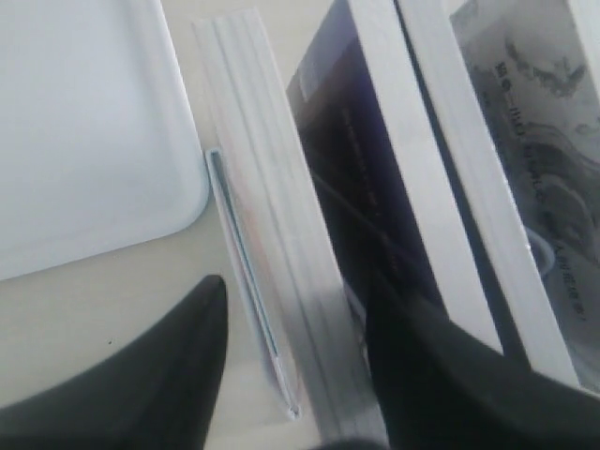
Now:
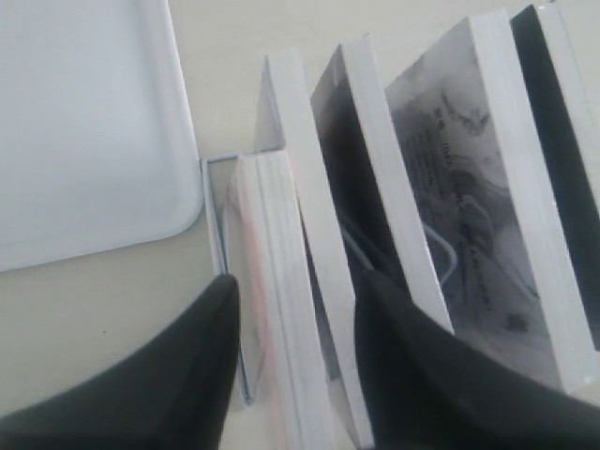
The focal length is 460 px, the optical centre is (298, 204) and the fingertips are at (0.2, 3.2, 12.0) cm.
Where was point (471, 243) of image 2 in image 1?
[555, 236]
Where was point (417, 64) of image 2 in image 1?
[468, 6]
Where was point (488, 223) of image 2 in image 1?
[584, 210]
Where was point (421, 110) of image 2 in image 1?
[476, 66]
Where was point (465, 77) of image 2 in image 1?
[545, 18]
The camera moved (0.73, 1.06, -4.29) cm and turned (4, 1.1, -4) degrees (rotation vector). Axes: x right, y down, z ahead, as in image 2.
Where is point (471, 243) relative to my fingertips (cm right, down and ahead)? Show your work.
Same point in image 1: (555, 236)
Lens distortion: small
Without the rotation = (555, 236) rotated by (-4, -1.1, 4) degrees = (542, 286)
Shift in x = 542 − 471 = 71 px
Pixels from centre = 542 − 298 = 244 px
Depth = (focal length × move right − pixels from centre × move ahead) ÷ shift = (460 × 0.73 − 244 × (-4.29)) ÷ 71 = (335.8 − (-1046.76)) ÷ 71 = 1382.56 ÷ 71 = 19.5 cm
Right of the camera = (x − centre x) × depth ÷ focal length = (471 − 298) × 19.5 ÷ 460 = 7.3 cm
Down from the camera = (y − centre y) × depth ÷ focal length = (243 − 204) × 19.5 ÷ 460 = 1.7 cm
Offset = (right, down, depth) − fingertips = (7.3, 1.7, 19.5) − (0.2, 3.2, 12.0) = (7.1, -1.5, 7.5) cm
Would the fingertips close on that exact spot? no
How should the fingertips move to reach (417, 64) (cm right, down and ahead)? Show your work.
Same point in image 1: (468, 6)
Lens distortion: small
Without the rotation = (468, 6) rotated by (-4, -1.1, 4) degrees = (466, 56)
Shift in x = 466 − 417 = 49 px
Pixels from centre = 466 − 298 = 168 px
Depth = (focal length × move right − pixels from centre × move ahead) ÷ shift = (460 × 0.73 − 168 × (-4.29)) ÷ 49 = (335.8 − (-720.72)) ÷ 49 = 1056.52 ÷ 49 = 21.6 cm
Right of the camera = (x − centre x) × depth ÷ focal length = (417 − 298) × 21.6 ÷ 460 = 5.6 cm
Down from the camera = (y − centre y) × depth ÷ focal length = (64 − 204) × 21.6 ÷ 460 = -6.6 cm
Offset = (right, down, depth) − fingertips = (5.6, -6.6, 21.6) − (0.2, 3.2, 12.0) = (5.4, -9.8, 9.6) cm
Would the fingertips close on that exact spot? no
